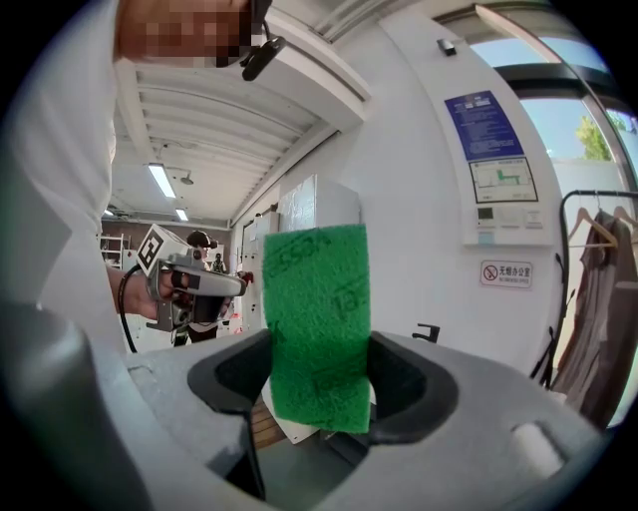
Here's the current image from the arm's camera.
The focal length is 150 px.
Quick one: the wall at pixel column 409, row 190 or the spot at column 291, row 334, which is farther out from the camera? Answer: The wall at pixel column 409, row 190
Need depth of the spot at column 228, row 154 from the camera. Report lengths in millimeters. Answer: 1721mm
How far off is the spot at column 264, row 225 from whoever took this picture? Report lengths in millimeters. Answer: 1138mm
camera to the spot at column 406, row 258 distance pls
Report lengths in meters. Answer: 0.770m
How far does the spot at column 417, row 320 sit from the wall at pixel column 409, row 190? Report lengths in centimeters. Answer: 73.4cm
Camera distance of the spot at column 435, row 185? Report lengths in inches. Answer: 25.2in
